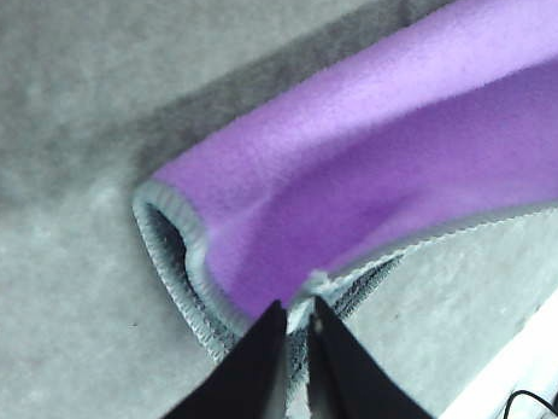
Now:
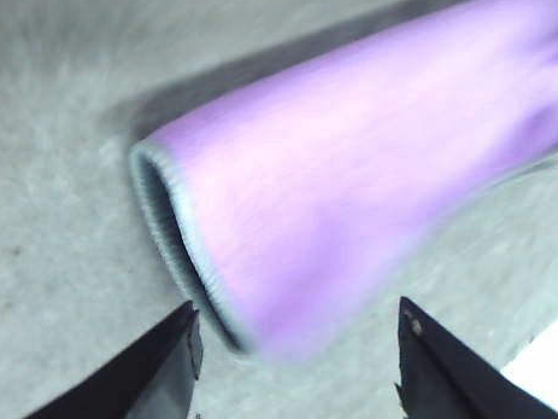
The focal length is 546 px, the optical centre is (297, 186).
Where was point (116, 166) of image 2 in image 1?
[112, 204]
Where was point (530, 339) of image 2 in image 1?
[536, 309]
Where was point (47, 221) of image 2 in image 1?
[28, 285]
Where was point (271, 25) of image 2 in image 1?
[294, 9]
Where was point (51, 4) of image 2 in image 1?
[10, 5]
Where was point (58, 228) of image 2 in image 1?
[43, 291]
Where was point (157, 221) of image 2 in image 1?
[165, 264]
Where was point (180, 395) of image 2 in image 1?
on the gripper
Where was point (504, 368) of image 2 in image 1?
[512, 341]
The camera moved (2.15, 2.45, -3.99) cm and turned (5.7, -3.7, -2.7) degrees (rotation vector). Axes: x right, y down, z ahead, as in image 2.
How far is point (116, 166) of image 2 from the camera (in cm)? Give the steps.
Same point in image 1: (112, 204)
Lens distortion: small
Without the rotation = (112, 204) rotated by (-5.7, 3.7, 2.7) degrees = (147, 250)
Disparity in y = 250 − 166 = 84 px
Pixels from centre = 250 − 186 = 64 px
Depth = (focal length × move down − pixels from centre × move ahead) ÷ disparity = (546 × 2.45 − 64 × (-3.99)) ÷ 84 = (1337.7 − (-255.36)) ÷ 84 = 1593.06 ÷ 84 = 19.0 cm
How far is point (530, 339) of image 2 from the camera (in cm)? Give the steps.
Same point in image 1: (536, 309)
Lens distortion: small
Without the rotation = (536, 309) rotated by (-5.7, 3.7, 2.7) degrees = (579, 385)
Disparity in x = 579 − 530 = 49 px
Pixels from centre = 579 − 297 = 282 px
Depth = (focal length × move right − pixels from centre × move ahead) ÷ disparity = (546 × 2.15 − 282 × (-3.99)) ÷ 49 = (1173.9 − (-1125.18)) ÷ 49 = 2299.08 ÷ 49 = 46.9 cm
